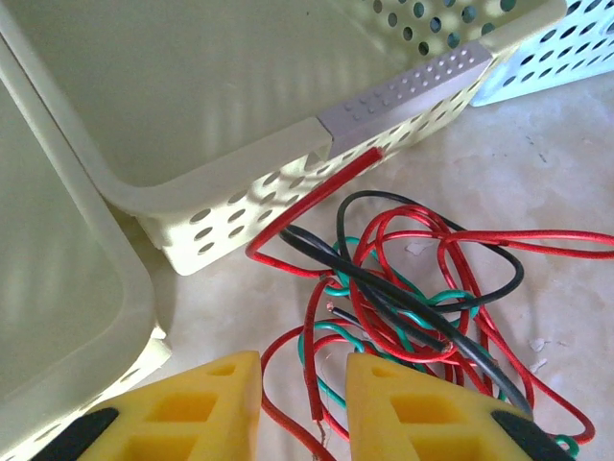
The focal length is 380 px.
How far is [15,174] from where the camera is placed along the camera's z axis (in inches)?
7.14

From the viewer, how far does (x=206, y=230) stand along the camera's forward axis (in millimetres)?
141

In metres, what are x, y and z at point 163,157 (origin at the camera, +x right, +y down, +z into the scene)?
(-0.071, -0.039, 0.196)

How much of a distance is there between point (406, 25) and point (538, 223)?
0.143 meters

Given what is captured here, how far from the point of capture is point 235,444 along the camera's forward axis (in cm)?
6.4

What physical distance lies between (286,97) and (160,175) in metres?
0.088

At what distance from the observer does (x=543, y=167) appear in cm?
23.1

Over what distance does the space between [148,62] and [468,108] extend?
0.665 feet

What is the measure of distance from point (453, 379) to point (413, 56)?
0.194 meters

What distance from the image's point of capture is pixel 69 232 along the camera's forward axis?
172mm

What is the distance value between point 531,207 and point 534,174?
0.026 m

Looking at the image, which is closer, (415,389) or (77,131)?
(415,389)

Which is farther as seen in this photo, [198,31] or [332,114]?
[198,31]

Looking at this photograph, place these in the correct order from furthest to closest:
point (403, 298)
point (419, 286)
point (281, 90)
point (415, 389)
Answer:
point (281, 90)
point (419, 286)
point (403, 298)
point (415, 389)

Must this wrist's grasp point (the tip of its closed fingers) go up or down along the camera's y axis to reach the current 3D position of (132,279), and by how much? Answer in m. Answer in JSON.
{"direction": "up", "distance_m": 0.024}

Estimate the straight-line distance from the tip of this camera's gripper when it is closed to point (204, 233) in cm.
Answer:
7.1

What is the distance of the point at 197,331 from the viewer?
0.164 m

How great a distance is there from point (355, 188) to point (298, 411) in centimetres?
11.5

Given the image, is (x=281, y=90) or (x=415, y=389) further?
(x=281, y=90)

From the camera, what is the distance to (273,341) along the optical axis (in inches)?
6.46

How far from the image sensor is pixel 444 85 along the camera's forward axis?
5.25 inches

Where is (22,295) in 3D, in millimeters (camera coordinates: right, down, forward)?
(-118, 26, 158)

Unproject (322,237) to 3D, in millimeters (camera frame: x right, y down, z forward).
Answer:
(11, 2, 191)

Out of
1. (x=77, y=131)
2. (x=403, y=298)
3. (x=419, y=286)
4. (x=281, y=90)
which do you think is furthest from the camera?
(x=281, y=90)

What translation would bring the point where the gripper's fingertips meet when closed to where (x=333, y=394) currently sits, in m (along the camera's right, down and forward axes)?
(0.013, 0.034, 0.067)

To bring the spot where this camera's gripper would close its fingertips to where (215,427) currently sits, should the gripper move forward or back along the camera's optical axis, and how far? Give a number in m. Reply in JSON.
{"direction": "back", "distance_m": 0.034}

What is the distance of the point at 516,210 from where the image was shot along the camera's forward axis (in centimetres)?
21.4
